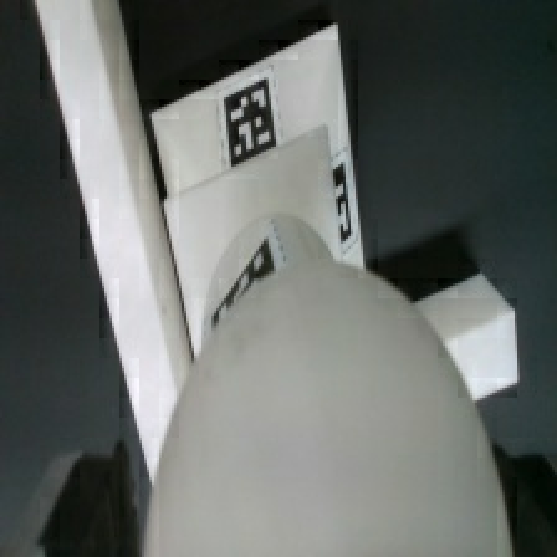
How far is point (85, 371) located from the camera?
0.202 m

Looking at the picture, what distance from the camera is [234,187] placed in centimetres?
12.7

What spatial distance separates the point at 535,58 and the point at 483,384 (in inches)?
3.49

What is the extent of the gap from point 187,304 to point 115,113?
0.060 metres

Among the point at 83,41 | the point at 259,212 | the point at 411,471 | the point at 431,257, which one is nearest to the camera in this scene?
the point at 411,471

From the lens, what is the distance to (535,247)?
0.650 ft

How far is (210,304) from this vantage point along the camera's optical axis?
12.0cm

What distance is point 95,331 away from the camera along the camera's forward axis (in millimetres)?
198

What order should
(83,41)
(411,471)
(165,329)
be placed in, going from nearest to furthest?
(411,471) < (83,41) < (165,329)

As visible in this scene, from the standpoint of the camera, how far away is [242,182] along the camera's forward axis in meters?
0.127

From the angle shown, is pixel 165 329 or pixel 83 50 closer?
pixel 83 50

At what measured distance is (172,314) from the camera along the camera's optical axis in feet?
0.574

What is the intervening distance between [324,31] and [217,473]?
13.4cm

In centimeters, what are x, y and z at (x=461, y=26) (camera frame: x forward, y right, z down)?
(17.9, 8.1, -6.3)

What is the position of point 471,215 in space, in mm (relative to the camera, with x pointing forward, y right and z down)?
(194, 93, -16)

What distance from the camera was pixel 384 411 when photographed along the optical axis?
62mm

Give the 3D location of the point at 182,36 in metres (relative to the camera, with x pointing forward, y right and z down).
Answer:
(0.176, -0.045, -0.060)

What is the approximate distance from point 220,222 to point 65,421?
132 millimetres

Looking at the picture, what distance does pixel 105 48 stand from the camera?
15.4 centimetres

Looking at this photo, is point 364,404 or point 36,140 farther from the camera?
point 36,140

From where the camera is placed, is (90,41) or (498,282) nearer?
(90,41)

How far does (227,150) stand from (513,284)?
5.86 inches

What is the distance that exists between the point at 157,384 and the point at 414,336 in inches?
5.29
